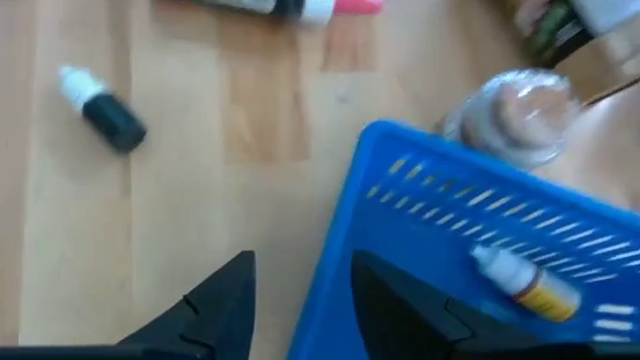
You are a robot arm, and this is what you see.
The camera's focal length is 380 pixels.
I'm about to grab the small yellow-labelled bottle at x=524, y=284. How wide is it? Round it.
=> 2 cm.
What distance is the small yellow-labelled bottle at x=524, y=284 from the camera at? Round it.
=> 16 cm.
